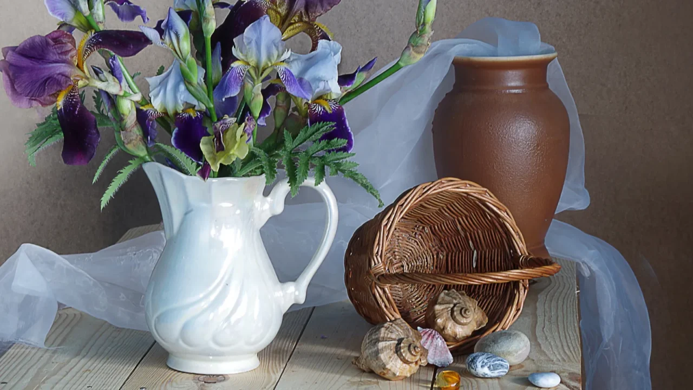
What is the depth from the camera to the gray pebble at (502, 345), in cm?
170.7
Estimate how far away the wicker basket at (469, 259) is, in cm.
180.0
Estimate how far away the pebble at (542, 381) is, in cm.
166.0
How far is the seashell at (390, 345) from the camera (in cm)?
167.6
